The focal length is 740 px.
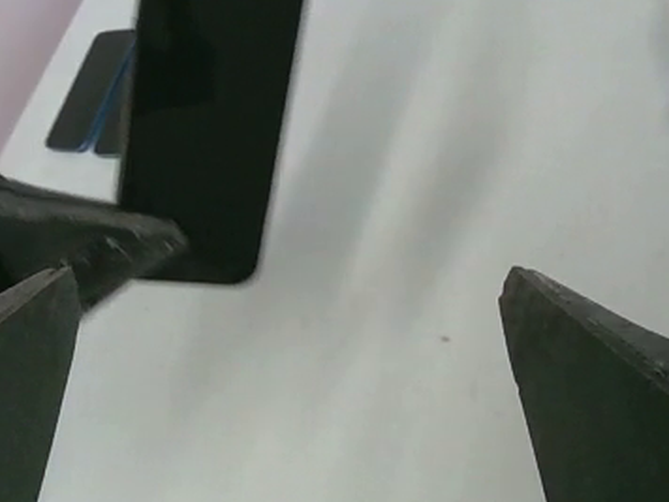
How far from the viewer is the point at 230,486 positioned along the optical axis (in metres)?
0.496

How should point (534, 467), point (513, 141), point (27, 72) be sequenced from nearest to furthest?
point (534, 467) < point (513, 141) < point (27, 72)

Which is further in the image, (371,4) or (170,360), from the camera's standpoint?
(371,4)

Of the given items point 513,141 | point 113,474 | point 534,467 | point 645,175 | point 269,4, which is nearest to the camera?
point 269,4

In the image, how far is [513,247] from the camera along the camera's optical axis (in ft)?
1.539

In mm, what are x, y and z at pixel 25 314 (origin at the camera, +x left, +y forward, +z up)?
(51, 120, -11)

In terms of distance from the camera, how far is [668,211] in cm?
43.3

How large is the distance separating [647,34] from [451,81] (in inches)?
5.30

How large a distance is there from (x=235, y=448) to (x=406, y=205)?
0.668 ft

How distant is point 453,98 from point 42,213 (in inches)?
13.19

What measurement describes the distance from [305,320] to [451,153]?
0.513ft

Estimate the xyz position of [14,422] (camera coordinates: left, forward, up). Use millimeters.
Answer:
(51, 116, -27)

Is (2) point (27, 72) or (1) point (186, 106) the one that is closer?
(1) point (186, 106)

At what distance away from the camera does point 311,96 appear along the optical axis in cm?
61.0

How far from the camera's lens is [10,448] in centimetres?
11.5

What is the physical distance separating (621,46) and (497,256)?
0.167 meters

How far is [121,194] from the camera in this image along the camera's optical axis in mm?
311

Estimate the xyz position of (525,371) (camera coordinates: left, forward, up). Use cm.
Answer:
(-3.5, 14.0, -2.2)

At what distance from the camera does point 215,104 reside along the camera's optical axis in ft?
1.010

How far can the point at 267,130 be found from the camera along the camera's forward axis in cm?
31.8

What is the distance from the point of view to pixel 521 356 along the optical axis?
14.2 cm

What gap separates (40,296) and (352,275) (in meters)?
0.396

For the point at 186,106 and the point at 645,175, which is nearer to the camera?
the point at 186,106
